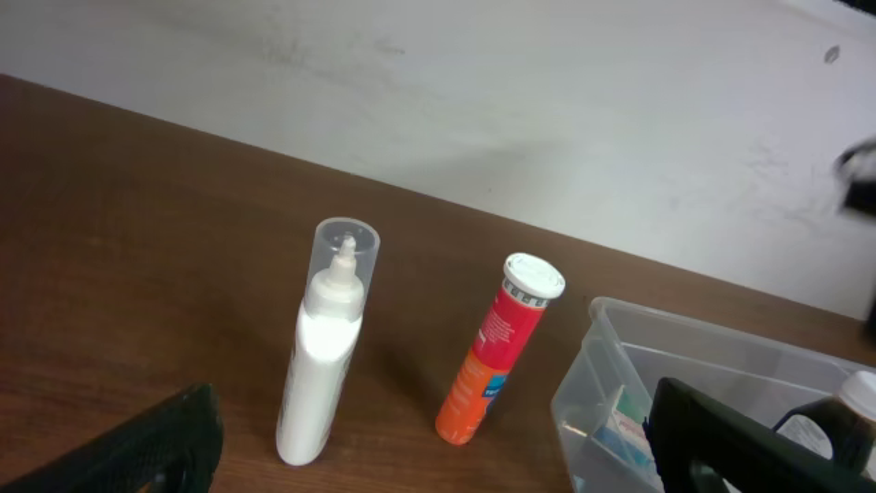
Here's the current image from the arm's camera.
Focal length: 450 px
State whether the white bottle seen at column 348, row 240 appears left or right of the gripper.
left
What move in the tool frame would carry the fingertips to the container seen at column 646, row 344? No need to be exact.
15cm to the right, 14cm down and 19cm forward
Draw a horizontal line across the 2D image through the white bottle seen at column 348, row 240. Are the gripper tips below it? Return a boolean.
true
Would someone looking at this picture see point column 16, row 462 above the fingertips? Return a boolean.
false
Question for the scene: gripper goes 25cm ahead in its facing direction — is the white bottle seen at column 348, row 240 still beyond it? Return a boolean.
false
